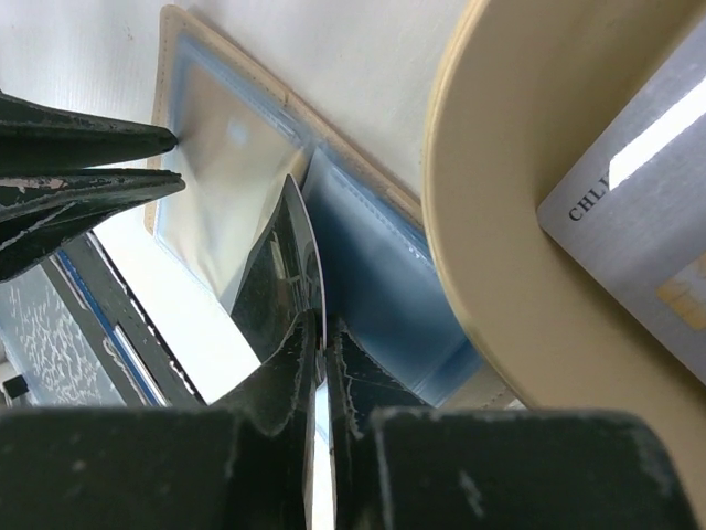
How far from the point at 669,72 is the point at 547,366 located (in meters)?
0.05

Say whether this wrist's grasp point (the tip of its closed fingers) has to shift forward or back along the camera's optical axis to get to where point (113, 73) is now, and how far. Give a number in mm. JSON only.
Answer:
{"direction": "forward", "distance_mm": 52}

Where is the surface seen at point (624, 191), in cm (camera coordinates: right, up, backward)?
(4.3, 1.2, -7.8)

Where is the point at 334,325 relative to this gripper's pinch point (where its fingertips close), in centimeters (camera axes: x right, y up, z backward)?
(0.5, 0.1, 2.1)

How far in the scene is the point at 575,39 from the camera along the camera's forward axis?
0.248 feet

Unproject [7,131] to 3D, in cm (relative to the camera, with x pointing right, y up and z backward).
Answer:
(-9.8, 3.7, -12.8)

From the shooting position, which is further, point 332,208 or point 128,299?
point 128,299

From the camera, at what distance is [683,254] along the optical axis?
75 millimetres

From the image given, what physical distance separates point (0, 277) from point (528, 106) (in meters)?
0.18

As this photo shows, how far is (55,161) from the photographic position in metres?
0.15

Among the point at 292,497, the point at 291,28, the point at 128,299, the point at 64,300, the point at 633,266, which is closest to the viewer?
the point at 292,497

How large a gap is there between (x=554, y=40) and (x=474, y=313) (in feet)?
0.14

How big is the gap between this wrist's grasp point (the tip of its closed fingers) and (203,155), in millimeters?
73

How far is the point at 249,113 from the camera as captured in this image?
144mm

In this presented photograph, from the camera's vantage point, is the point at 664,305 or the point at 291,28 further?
the point at 291,28

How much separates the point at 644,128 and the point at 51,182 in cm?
14.5

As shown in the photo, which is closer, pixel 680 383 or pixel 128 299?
pixel 680 383

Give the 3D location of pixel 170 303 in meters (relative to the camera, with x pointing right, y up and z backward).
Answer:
(-0.096, -0.020, -0.245)

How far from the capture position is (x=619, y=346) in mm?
84

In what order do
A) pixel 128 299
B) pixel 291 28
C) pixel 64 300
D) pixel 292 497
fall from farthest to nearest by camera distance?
1. pixel 64 300
2. pixel 128 299
3. pixel 291 28
4. pixel 292 497

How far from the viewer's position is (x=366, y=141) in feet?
0.41

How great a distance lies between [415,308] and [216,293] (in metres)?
0.10

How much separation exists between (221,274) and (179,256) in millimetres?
34

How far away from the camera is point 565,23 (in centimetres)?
7.0

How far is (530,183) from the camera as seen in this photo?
3.44 inches

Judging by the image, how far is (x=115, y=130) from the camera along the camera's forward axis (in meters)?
0.15

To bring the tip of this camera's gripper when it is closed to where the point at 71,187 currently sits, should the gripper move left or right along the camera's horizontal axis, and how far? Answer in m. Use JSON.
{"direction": "left", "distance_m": 0.074}
